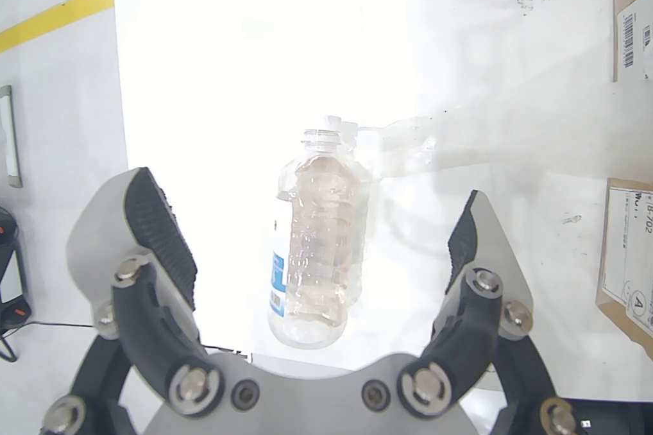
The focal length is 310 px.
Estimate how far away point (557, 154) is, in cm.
22.1
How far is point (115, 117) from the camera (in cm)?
117.2
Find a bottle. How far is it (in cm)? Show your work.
Pixel: (349, 129)
Edges: (352, 123), (360, 294)
Apparent span = sqrt((360 - 352)^2 + (294 - 123)^2) = 171 px
Real span ≈ 15.4 cm
Distance = focal length * real span / apparent span = 310 * 15.4 / 171 = 27.9 cm
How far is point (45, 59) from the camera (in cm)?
126.5
